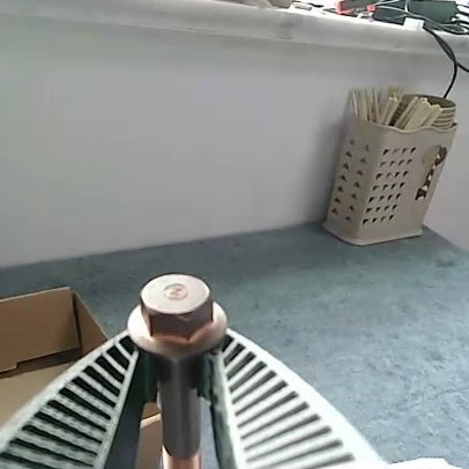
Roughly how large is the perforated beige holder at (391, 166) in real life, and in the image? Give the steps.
Real span ≈ 14.8 cm
Opposite edges: (376, 241), (399, 131)
Span in pixels = sqrt((399 - 376)^2 + (241 - 131)^2) = 112 px
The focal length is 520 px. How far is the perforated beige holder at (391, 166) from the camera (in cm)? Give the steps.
Distance = focal length * real span / span in pixels = 520 * 14.8 / 112 = 68.7 cm
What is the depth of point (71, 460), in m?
0.086
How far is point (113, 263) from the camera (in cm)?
55.6
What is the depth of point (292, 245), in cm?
65.7
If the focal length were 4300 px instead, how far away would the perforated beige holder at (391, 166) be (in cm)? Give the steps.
Distance = focal length * real span / span in pixels = 4300 * 14.8 / 112 = 568.2 cm
